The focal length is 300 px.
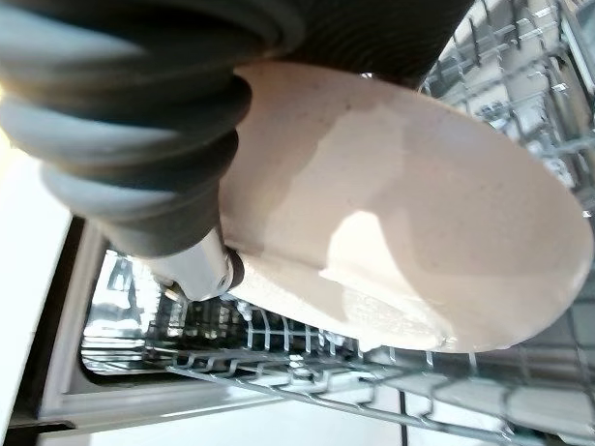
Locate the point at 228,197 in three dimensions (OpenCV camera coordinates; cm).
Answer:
(-2.6, -0.9, 11.4)

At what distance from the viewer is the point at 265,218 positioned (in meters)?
0.12

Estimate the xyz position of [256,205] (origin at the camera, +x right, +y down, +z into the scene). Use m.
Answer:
(-0.015, -0.006, 0.113)

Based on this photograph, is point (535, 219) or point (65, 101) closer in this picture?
point (65, 101)

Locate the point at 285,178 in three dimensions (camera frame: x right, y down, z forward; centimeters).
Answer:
(-0.4, -1.5, 10.6)

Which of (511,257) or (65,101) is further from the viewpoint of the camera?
(511,257)

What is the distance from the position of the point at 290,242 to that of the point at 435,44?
0.241ft

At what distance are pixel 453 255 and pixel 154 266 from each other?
10.0 centimetres

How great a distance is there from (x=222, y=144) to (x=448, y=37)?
66 millimetres

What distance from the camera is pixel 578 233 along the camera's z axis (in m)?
0.11

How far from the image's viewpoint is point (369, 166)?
0.313 ft

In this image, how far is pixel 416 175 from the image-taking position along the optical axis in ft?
0.32

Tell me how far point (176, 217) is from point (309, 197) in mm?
47

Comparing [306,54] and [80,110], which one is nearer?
[80,110]

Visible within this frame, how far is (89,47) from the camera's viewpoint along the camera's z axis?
0.142ft

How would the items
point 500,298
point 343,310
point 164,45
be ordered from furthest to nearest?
1. point 343,310
2. point 500,298
3. point 164,45

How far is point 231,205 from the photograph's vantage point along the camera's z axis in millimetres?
116

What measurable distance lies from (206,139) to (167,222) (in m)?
0.03

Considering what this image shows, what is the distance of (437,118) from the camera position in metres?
0.08

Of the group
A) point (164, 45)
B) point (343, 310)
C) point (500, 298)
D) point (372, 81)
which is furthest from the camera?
point (343, 310)

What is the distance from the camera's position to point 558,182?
9.2 cm

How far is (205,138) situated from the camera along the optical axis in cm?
6.1

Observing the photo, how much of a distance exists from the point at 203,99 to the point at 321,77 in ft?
0.12
